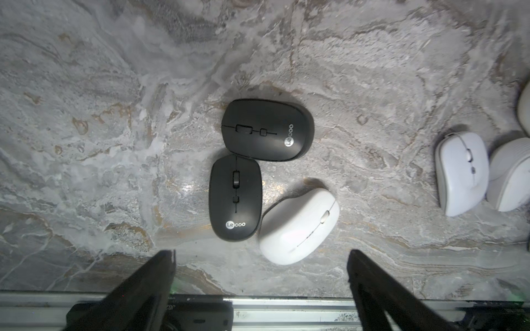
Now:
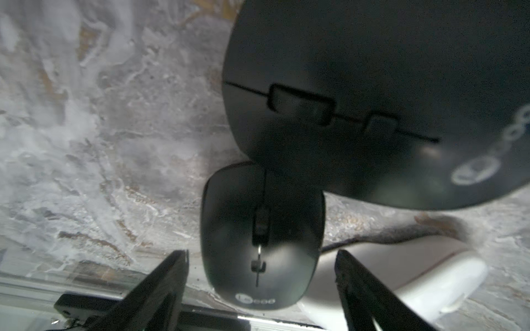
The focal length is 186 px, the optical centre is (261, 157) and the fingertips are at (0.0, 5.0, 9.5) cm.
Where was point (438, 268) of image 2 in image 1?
[312, 197]
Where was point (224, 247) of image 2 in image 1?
[221, 193]
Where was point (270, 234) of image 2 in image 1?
[239, 184]
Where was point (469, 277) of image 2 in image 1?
[325, 200]
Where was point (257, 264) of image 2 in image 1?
[235, 199]
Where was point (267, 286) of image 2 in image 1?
[241, 210]
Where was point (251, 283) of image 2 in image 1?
[233, 210]
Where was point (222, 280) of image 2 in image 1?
[218, 216]
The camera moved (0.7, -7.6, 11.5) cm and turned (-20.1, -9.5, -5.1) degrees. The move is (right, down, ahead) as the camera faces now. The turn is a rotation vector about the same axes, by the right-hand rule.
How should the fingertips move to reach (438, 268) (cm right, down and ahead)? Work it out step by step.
Same point in image 1: (312, 197)
Lens distortion: small
Corrected for the turn = (312, 197) rotated by (20.1, 9.5, 5.1) degrees = (345, 137)
Disparity in y = 137 − 268 = -131 px
Pixels from centre = 137 − 157 = -20 px
Depth = (focal length × move down − pixels from centre × move ahead) / disparity = (186 × (-7.6) − (-20) × 11.5) / (-131) = (-1413.6 − (-230)) / (-131) = -1183.6 / (-131) = 9.0 cm
Right of the camera ≈ 8.6 cm
Down from the camera ≈ 5.0 cm
Offset = (right, down, depth) − fingertips = (8.6, 5.0, 9.0) − (0.0, 5.0, 9.5) = (8.6, 0.0, -0.5) cm
Between the fingers? no
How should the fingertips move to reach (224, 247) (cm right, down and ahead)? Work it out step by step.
Same point in image 1: (221, 193)
Lens distortion: small
Corrected for the turn = (221, 193) rotated by (20.1, 9.5, 5.1) degrees = (253, 125)
Disparity in y = 125 − 247 = -122 px
Pixels from centre = 125 − 157 = -32 px
Depth = (focal length × move down − pixels from centre × move ahead) / disparity = (186 × (-7.6) − (-32) × 11.5) / (-122) = (-1413.6 − (-368)) / (-122) = -1045.6 / (-122) = 8.6 cm
Right of the camera ≈ -1.7 cm
Down from the camera ≈ 3.9 cm
Offset = (right, down, depth) − fingertips = (-1.7, 3.9, 8.6) − (0.0, 5.0, 9.5) = (-1.7, -1.1, -0.9) cm
Between the fingers? maybe
